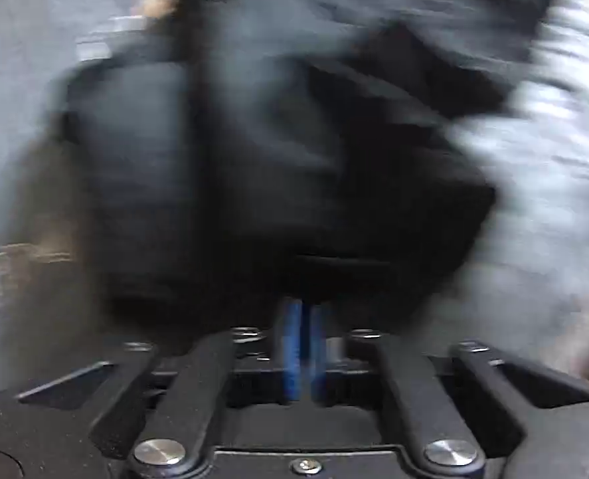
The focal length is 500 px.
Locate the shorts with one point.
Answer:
(281, 124)

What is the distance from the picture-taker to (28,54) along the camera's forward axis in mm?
527

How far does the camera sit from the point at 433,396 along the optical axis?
3.05 inches

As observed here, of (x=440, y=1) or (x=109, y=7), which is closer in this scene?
(x=440, y=1)

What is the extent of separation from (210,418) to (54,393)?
3.0 cm

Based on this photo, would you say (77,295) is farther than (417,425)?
Yes

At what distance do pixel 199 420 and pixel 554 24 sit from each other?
0.404m

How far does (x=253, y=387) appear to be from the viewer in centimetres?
10.0

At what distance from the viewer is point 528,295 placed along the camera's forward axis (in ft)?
0.717

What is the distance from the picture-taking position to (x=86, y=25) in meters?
0.537

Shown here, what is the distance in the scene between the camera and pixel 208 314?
0.250m

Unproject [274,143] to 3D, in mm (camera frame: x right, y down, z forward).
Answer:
(-10, -47, 242)

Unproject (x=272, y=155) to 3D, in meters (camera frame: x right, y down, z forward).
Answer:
(-0.011, -0.040, 0.238)

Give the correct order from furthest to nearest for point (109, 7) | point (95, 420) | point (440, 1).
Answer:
point (109, 7), point (440, 1), point (95, 420)

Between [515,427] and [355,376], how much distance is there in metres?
0.039

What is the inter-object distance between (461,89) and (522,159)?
66mm

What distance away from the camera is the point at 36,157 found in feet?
1.260

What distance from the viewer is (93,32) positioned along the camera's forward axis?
0.518 meters
